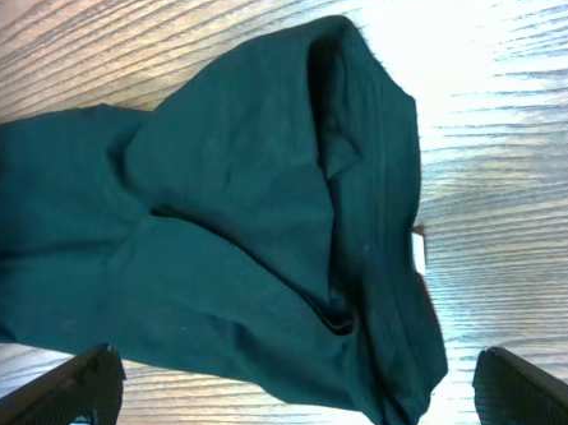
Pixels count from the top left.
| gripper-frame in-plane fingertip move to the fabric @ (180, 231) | left 84 mm / down 60 mm |
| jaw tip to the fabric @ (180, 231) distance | 215 mm |
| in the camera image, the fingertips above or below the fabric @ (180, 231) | below |
